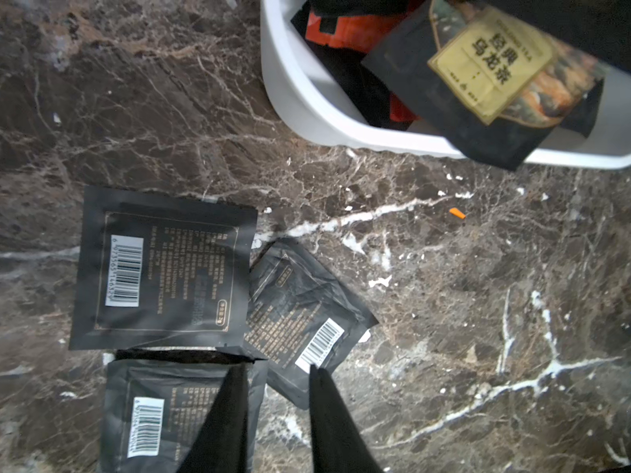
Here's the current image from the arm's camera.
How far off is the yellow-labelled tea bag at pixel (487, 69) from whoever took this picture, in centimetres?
around 12.7 centimetres

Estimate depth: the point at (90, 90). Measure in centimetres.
around 11.9 centimetres

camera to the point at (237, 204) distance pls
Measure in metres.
around 0.154 metres

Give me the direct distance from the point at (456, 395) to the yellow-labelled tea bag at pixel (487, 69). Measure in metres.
around 0.224 metres

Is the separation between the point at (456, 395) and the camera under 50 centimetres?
yep

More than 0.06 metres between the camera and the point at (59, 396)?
yep

